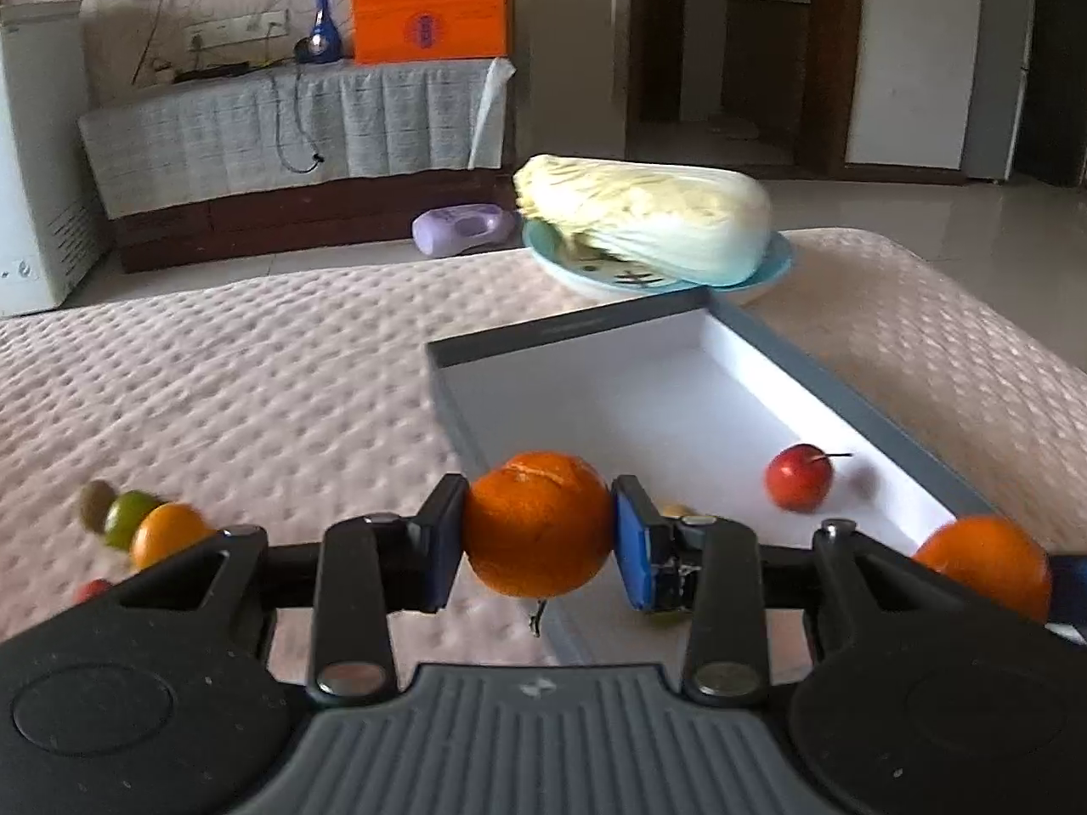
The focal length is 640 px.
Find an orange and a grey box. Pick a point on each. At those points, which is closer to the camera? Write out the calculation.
Orange: at (536, 525), depth ≈ 13.2 cm
Grey box: at (839, 387), depth ≈ 28.2 cm
Compare the depths: 13.2 < 28.2
Answer: orange
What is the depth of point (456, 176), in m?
1.705
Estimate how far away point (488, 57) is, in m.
1.563
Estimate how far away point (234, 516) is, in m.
0.264
